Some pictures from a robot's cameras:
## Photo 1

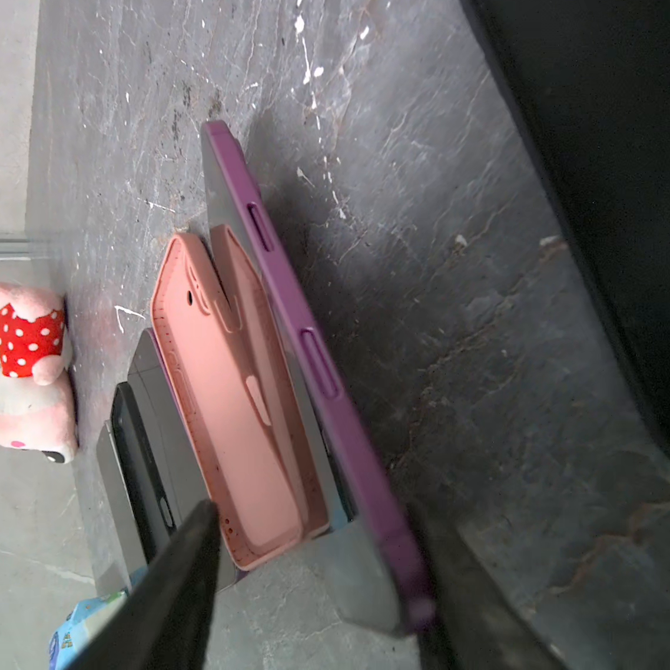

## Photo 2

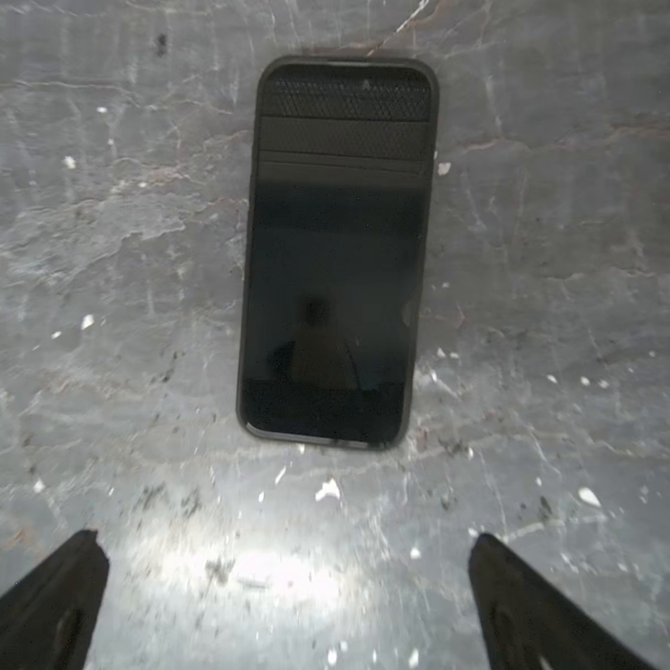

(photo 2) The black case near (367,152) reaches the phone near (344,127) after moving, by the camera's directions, 0.4in to the left, 0.4in up and 0.0in forward.
